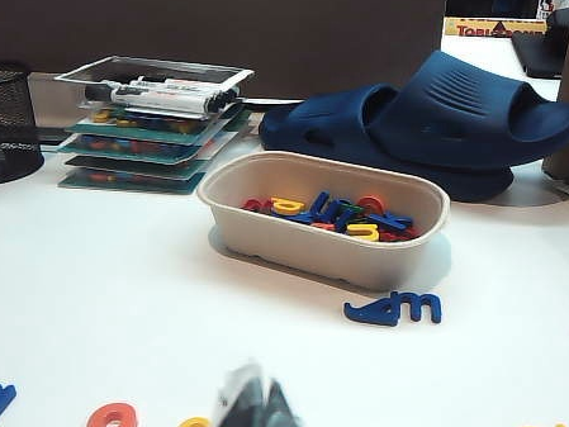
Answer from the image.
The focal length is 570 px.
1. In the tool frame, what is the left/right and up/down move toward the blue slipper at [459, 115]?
0.126 m right, 0.141 m down
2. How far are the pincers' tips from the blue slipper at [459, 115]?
0.440 m
